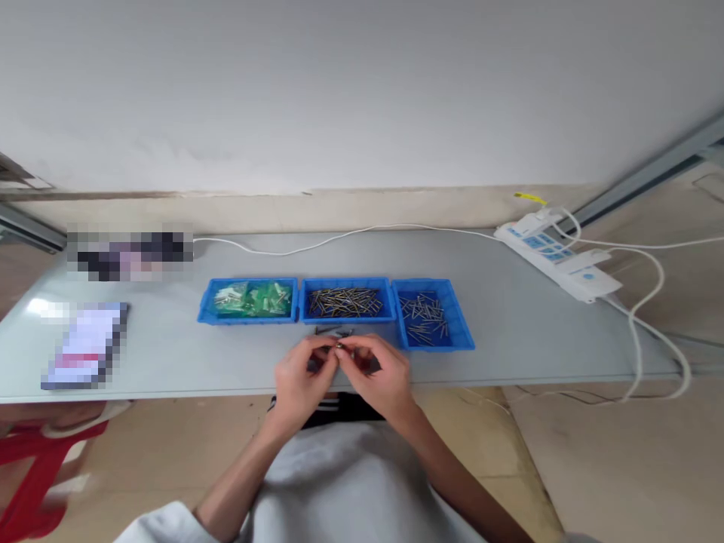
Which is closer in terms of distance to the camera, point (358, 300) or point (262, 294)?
point (262, 294)

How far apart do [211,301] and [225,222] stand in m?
0.23

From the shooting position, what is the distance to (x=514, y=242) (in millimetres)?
531

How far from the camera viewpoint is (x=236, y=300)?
1.154ft

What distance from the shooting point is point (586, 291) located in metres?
0.48

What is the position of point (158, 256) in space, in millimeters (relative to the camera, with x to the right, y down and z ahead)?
(-376, -37, 390)

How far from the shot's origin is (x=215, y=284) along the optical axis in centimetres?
36.3

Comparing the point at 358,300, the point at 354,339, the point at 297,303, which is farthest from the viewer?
the point at 358,300

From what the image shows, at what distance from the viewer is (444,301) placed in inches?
16.60

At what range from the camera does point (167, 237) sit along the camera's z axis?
15.63 inches

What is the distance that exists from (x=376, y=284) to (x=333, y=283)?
0.08 metres

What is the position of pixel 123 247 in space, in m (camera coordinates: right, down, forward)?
(-0.410, -0.055, 0.356)

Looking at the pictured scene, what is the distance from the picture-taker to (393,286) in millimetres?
395

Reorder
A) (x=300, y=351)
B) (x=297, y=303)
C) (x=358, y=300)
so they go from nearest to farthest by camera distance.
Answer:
(x=300, y=351), (x=297, y=303), (x=358, y=300)

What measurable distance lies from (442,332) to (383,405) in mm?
170

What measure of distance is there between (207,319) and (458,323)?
38.6cm

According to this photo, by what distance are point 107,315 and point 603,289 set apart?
0.89m

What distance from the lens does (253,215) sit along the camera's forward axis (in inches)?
17.57

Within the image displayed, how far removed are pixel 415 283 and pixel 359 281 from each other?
0.310 ft

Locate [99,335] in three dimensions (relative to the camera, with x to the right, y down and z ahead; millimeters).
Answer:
(-460, 150, 358)

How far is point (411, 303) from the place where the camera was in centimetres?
42.3

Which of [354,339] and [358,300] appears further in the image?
[358,300]
